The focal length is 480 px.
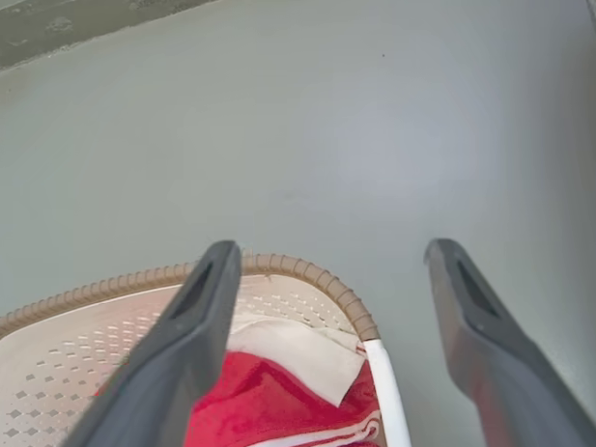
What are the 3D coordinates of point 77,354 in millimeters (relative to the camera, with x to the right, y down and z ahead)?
(-162, 97, 352)

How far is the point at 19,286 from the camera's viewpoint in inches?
19.35

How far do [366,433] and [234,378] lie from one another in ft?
0.32

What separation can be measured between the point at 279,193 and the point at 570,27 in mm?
296

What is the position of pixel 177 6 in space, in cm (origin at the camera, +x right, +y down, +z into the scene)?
(-13.7, -24.8, 53.3)

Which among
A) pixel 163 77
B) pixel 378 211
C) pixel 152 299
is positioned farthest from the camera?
pixel 163 77

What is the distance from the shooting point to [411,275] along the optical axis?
0.37 metres

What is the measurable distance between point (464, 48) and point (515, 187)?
0.15 m

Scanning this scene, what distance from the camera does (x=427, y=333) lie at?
346 millimetres

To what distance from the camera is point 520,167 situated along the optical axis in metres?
0.37

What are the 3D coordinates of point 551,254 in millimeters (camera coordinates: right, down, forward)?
(188, 23, 340)

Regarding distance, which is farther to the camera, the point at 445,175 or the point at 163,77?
the point at 163,77

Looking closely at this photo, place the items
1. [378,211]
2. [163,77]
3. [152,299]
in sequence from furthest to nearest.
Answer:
[163,77] → [378,211] → [152,299]

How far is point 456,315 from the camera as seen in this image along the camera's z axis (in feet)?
0.27

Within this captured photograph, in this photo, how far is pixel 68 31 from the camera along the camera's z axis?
0.57 meters

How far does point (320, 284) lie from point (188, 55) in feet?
1.26

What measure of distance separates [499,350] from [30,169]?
0.59 metres

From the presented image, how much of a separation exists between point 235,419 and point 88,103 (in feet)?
1.38

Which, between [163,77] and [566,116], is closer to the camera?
[566,116]

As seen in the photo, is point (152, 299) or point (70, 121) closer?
point (152, 299)

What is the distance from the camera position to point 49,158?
54.4 centimetres

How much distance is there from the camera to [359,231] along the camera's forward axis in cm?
39.4

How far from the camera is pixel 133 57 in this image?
0.56 metres
